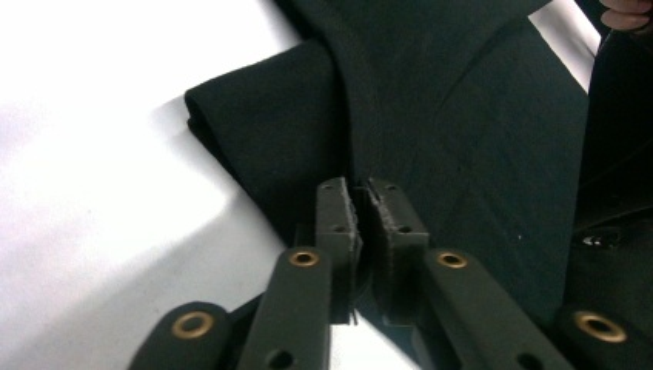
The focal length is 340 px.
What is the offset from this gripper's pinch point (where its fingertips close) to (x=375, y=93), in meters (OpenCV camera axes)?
(0.014, -0.052, 0.050)

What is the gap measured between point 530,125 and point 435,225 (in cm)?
16.1

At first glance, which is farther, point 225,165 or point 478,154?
point 478,154

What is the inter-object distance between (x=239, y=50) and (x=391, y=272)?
11.1 cm

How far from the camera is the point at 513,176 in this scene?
0.218 meters

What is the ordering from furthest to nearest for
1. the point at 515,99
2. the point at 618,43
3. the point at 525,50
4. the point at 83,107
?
the point at 618,43 > the point at 525,50 > the point at 515,99 > the point at 83,107

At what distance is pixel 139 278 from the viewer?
93 millimetres

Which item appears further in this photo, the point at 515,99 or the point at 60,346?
the point at 515,99

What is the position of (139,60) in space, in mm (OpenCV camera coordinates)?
(-65, -43, 115)

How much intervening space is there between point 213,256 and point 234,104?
48 millimetres

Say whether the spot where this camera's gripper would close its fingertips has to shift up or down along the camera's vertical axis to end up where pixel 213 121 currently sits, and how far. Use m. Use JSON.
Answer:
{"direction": "up", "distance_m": 0.026}

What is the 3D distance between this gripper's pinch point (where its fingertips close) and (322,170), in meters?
0.018

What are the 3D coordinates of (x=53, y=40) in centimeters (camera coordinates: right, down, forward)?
(-8.5, -4.5, 10.3)

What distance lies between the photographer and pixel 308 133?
0.404 ft

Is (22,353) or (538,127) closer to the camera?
(22,353)

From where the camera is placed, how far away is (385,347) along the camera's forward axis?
10.8 cm

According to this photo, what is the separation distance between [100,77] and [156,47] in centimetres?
2.3

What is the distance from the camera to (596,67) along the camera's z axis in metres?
0.483

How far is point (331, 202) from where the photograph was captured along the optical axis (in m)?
0.090

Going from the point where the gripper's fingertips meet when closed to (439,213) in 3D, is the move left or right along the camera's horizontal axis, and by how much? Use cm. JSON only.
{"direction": "right", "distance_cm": 4.7}

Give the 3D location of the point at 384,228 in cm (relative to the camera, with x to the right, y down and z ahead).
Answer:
(1.3, 1.0, 7.8)

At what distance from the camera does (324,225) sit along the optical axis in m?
0.079

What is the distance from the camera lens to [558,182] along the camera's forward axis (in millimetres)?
251

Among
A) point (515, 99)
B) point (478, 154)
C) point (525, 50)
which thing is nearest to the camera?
point (478, 154)

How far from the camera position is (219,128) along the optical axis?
97 mm

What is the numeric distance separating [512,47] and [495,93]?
0.278ft
